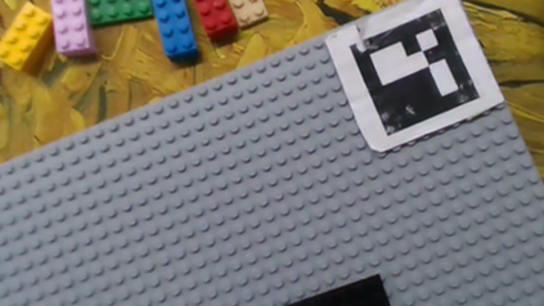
Prompt: I'd like the real length of the yellow brick located at (26, 36), please. I need it in centimeters.
Response: Probably 3.2 centimeters.

Prompt: Between the pink brick located at (70, 21) and the yellow brick located at (26, 36), what's the distance? I need it in centimeters.
Response: Straight line: 2.3 centimeters.

